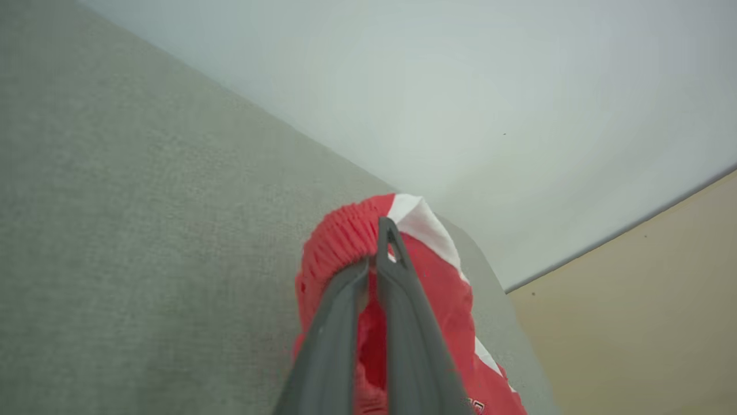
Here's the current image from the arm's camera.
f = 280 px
**Tell me the distance from the viewpoint to pixel 413,76.
(a) 354.0 centimeters
(b) 96.3 centimeters
(c) 50.2 centimeters
(d) 184.6 centimeters**
c

**Under 60 centimeters from the camera, pixel 353,66?
(a) No
(b) Yes**
b

**What's the range from the camera to pixel 283,92?
(a) 19.7 centimeters
(b) 30.5 centimeters
(c) 47.4 centimeters
(d) 73.5 centimeters**
c

**How far away does pixel 369,179 sit from the point where this was shot?
(a) 22.9 centimeters
(b) 44.4 centimeters**
b

